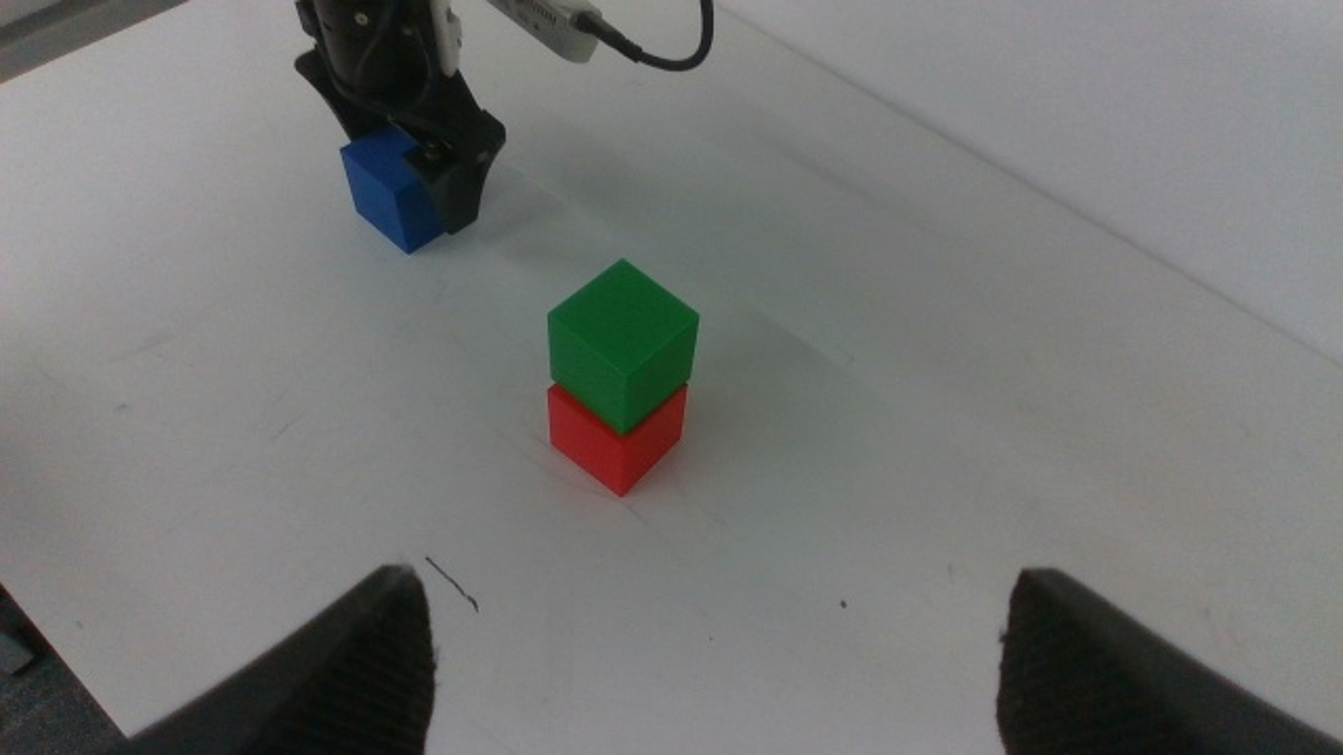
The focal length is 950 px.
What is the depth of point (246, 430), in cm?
50.0
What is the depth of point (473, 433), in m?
0.508
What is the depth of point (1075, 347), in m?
0.572
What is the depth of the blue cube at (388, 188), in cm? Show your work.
True size ~ 7.1 cm
Edges: (370, 132), (409, 251)
Apparent size = sqrt((409 - 370)**2 + (251 - 132)**2) = 125 px
Distance from the camera = focal length * true size / apparent size = 950 * 7.1 / 125 = 54.0 cm
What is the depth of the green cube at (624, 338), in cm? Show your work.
True size ~ 6.9 cm
Edges: (575, 398), (665, 290)
Apparent size = sqrt((665 - 575)**2 + (398 - 290)**2) = 141 px
Distance from the camera = focal length * true size / apparent size = 950 * 6.9 / 141 = 46.5 cm
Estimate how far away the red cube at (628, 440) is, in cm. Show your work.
True size ~ 6.6 cm
Edges: (550, 439), (675, 441)
Apparent size = sqrt((675 - 550)**2 + (441 - 439)**2) = 125 px
Distance from the camera = focal length * true size / apparent size = 950 * 6.6 / 125 = 50.2 cm
